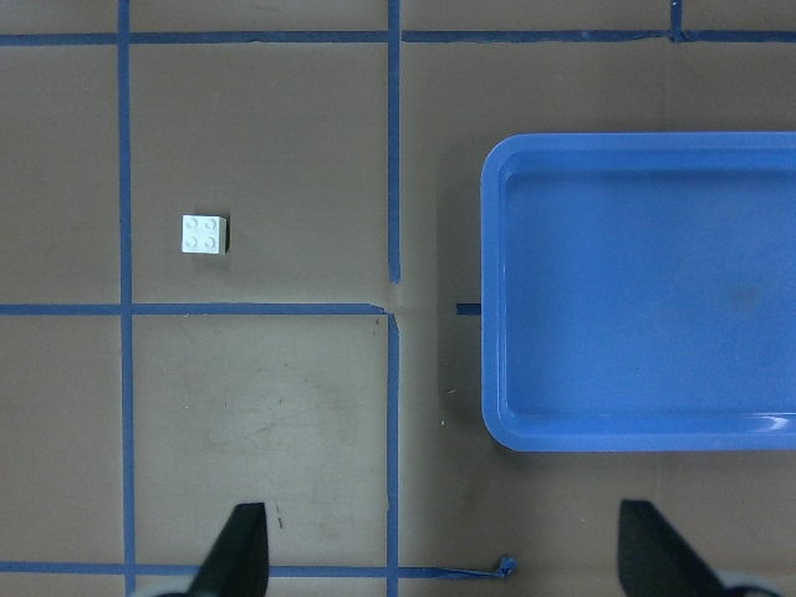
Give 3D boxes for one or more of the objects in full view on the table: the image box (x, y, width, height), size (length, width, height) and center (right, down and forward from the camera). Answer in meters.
white toy brick: [182, 215, 44, 40]; [0.035, 0.033, 0.016]; [-0.171, -0.056, 0.511] m

